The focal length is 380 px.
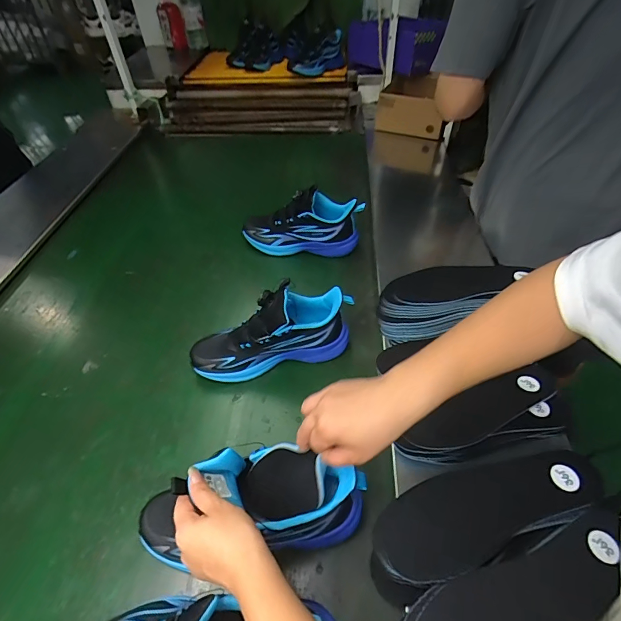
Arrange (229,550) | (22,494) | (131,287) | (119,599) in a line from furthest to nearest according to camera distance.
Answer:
(131,287) → (22,494) → (119,599) → (229,550)

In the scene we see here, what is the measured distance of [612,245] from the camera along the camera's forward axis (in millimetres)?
282

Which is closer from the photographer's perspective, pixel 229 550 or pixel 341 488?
pixel 229 550

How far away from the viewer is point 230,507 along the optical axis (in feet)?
1.106

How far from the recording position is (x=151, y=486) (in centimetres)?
50.8

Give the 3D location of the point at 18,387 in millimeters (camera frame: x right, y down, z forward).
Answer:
(-485, 127, 624)

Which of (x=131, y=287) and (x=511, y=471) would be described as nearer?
(x=511, y=471)

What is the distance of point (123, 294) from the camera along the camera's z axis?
2.612 feet

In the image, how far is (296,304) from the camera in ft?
2.072

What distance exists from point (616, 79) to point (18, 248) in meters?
1.591

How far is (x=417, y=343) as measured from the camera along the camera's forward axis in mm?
583

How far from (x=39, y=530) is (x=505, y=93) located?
101.7 cm

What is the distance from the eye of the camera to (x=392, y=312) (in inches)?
22.10

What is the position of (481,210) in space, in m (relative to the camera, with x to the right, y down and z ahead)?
(0.357, -0.209, 0.790)

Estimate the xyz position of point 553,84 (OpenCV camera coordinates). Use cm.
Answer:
(39.4, -36.5, 61.4)

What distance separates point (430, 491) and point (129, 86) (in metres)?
1.458

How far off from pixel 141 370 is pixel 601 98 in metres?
0.855

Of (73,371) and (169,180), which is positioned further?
(169,180)

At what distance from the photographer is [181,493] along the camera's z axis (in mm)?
369

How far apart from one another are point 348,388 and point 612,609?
305mm

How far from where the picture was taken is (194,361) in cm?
60.4

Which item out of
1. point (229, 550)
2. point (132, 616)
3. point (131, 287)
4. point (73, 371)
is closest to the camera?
point (229, 550)

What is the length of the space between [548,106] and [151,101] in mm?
1218
